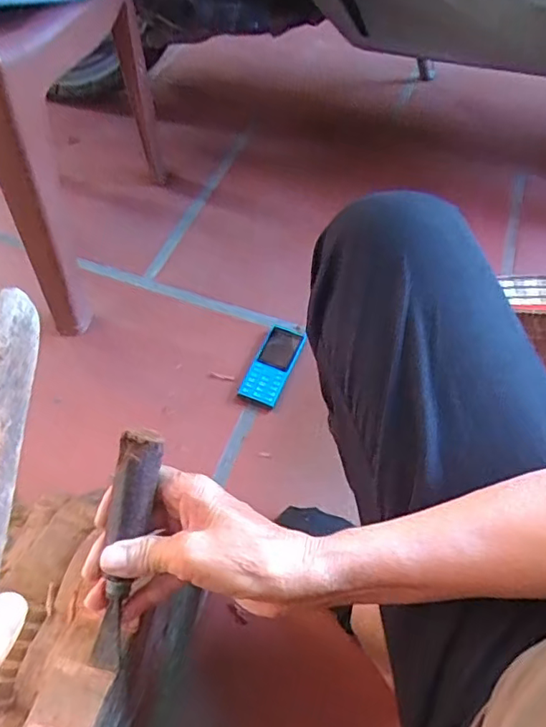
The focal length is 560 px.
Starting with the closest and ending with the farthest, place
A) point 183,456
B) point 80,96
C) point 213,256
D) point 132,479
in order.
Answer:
point 132,479
point 183,456
point 213,256
point 80,96

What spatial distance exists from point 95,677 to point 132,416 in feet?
1.248

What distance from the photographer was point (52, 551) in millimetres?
406

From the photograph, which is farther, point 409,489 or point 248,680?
point 248,680

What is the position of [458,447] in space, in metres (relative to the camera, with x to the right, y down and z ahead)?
(0.116, 0.053, 0.349)

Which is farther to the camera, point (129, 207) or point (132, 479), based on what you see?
point (129, 207)

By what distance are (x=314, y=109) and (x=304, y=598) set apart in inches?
44.46

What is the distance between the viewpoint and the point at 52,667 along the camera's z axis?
346mm

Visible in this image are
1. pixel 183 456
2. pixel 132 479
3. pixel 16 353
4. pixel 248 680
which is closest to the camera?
pixel 16 353

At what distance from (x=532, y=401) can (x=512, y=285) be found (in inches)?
22.33

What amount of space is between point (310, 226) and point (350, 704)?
2.186 feet

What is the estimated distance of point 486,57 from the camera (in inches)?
31.45

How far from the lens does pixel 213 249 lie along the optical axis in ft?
2.970

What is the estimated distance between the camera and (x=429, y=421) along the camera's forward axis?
35.1 cm

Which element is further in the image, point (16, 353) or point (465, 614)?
point (465, 614)

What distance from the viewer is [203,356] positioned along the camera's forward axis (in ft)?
2.496

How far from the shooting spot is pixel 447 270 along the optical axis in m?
0.363

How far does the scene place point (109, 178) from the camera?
986 mm

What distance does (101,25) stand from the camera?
68.2cm

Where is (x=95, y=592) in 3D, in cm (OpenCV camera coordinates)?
(-10.9, 14.1, 34.2)

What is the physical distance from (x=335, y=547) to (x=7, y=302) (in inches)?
8.99

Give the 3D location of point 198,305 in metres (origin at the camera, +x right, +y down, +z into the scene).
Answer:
(-0.111, -0.086, 0.826)

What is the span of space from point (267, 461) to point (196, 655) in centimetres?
22.1
